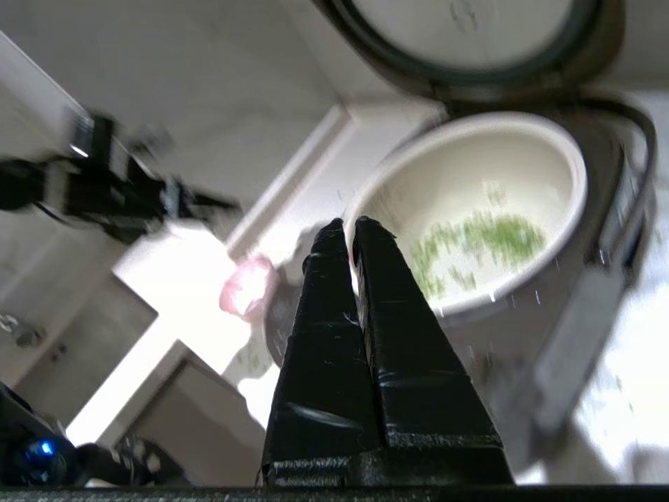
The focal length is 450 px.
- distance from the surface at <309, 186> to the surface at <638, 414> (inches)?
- Approx. 27.3 inches
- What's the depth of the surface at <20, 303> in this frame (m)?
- Approx. 1.157 metres
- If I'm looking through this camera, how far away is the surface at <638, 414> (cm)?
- Approx. 37.5 centimetres
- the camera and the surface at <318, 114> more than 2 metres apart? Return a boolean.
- False
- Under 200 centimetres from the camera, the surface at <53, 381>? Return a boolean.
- True
